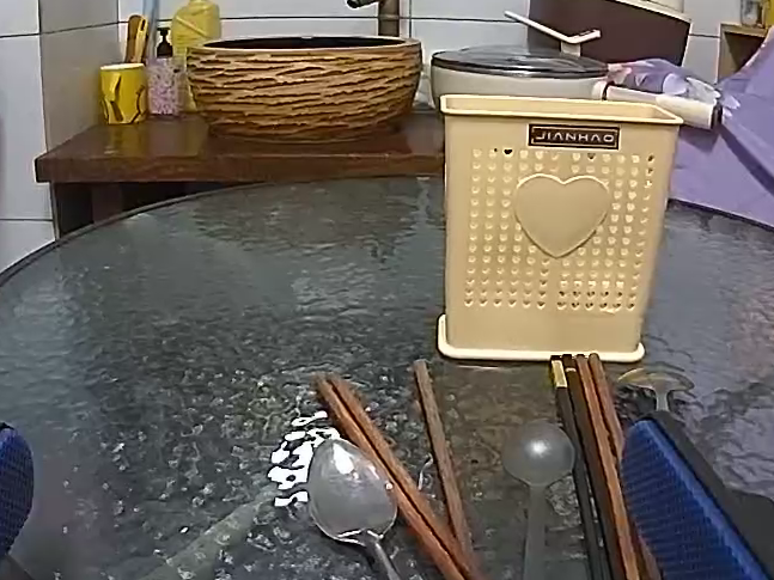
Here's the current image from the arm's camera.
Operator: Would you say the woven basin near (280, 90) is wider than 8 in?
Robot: Nope.
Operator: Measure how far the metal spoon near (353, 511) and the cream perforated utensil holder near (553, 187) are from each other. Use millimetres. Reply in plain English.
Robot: The estimated distance from the cream perforated utensil holder near (553, 187) to the metal spoon near (353, 511) is 216 mm.
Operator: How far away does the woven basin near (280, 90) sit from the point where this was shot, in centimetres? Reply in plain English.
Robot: From the viewpoint of this photo, the woven basin near (280, 90) is 104.3 cm away.
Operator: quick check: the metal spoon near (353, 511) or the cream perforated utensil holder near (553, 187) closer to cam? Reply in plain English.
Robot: Comparing how far the metal spoon near (353, 511) and the cream perforated utensil holder near (553, 187) are from the camera, the nearer is the metal spoon.
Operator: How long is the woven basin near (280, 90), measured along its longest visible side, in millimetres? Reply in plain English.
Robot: The length of the woven basin near (280, 90) is about 349 mm.
